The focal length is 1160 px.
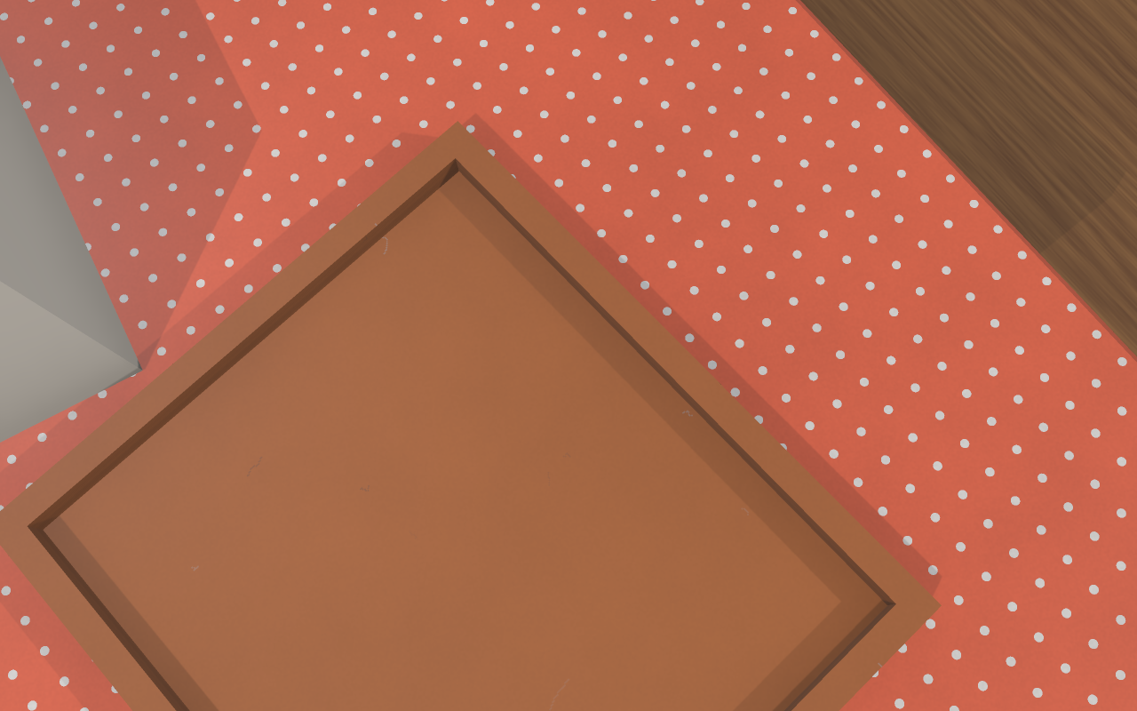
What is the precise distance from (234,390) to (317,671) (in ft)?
0.212

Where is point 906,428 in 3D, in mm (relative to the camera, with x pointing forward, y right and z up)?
(259, 75, -16)

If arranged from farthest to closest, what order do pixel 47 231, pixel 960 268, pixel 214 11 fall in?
pixel 214 11 → pixel 960 268 → pixel 47 231

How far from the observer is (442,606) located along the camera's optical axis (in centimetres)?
24.8

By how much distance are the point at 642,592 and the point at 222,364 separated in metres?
0.105

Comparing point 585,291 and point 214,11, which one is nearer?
point 585,291

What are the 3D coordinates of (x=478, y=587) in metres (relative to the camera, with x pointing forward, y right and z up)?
(0.249, -0.019, -0.049)

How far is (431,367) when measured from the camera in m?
0.261

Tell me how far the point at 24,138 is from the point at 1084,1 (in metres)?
0.925

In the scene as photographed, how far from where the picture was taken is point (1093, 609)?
24.8 cm

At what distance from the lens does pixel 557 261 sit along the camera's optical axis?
0.259 meters

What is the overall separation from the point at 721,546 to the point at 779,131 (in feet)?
0.326

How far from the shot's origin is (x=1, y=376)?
0.233 m

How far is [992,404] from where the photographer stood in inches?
10.22

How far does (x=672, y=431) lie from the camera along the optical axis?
25.6cm

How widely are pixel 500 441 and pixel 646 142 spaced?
0.080 m

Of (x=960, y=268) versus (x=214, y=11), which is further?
(x=214, y=11)

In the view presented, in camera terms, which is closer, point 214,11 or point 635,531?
point 635,531

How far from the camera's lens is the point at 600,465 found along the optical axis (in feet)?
0.836

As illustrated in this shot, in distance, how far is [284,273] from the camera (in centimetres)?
26.0

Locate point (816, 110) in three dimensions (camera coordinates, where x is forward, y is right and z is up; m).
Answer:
(0.278, 0.059, 0.058)

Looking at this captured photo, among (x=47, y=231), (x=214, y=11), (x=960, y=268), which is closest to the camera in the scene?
(x=47, y=231)

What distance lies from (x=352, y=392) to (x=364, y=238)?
0.114 ft
